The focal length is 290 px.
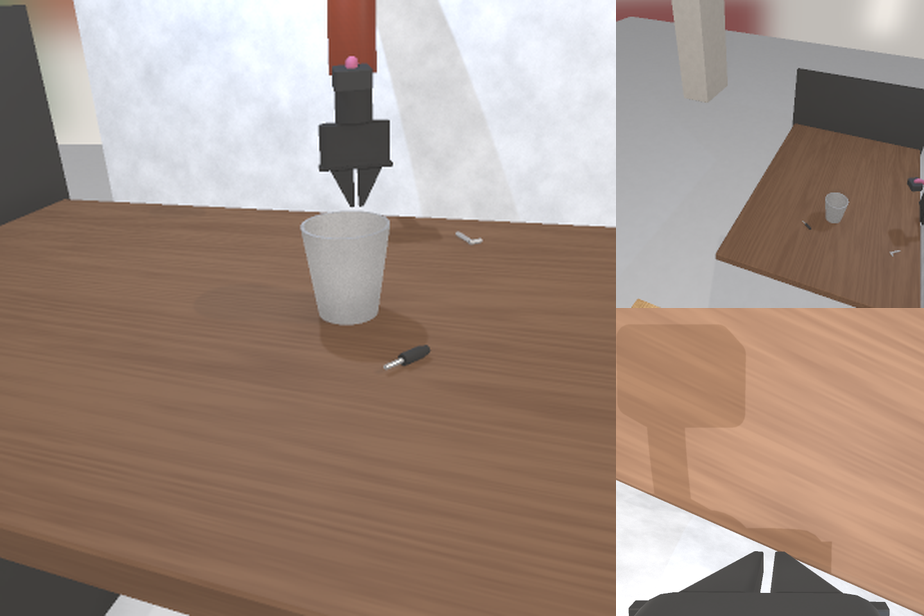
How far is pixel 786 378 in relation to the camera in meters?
0.162

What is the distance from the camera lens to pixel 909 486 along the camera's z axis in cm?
16.4

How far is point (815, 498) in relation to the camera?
0.551ft

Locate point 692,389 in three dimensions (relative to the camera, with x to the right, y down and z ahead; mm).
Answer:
(-44, -41, 166)

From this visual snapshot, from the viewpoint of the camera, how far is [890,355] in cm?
15.7

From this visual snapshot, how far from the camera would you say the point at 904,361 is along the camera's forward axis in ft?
0.516

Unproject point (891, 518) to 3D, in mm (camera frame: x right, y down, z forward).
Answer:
(72, 34, 166)

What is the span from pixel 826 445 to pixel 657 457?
0.098 m

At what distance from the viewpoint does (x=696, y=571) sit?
1.220ft

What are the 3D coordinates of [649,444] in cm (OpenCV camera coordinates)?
(-6.9, -1.0, 17.1)

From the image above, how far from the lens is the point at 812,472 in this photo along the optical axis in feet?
0.546

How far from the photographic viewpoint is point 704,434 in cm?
16.8

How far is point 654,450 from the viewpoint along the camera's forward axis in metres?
0.171
